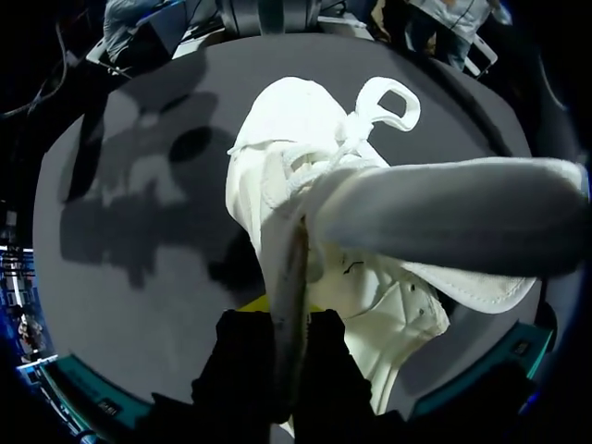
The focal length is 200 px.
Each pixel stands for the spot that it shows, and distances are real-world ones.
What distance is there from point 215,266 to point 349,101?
0.24 meters

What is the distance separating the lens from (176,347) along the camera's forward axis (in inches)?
6.55

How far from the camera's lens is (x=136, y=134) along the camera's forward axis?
0.644 ft

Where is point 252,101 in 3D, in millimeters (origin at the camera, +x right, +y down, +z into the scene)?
(-44, -142, 197)

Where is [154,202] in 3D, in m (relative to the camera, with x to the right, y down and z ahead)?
(-0.155, -0.022, 0.185)

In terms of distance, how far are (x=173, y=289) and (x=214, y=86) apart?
255 mm

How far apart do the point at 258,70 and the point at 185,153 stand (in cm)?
14.6

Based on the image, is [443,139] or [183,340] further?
[443,139]

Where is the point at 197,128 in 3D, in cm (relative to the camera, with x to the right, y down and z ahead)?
(-10.9, -11.0, 19.4)

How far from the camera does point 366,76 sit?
0.662 feet

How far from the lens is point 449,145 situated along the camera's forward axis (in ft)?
0.62

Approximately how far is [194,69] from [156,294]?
1.044 feet

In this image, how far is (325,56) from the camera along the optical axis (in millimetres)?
206

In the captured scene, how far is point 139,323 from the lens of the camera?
0.17m

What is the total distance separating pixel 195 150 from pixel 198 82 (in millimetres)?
119

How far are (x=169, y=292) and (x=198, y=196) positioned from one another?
0.361ft

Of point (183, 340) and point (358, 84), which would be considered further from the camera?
point (358, 84)

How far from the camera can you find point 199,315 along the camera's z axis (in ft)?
0.56

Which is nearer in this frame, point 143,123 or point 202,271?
point 202,271

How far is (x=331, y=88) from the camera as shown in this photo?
19.9cm

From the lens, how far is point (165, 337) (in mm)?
168
